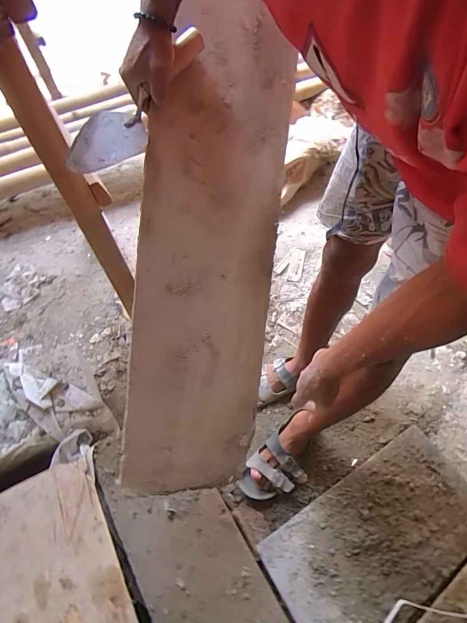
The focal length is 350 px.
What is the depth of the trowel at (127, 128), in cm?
53.5
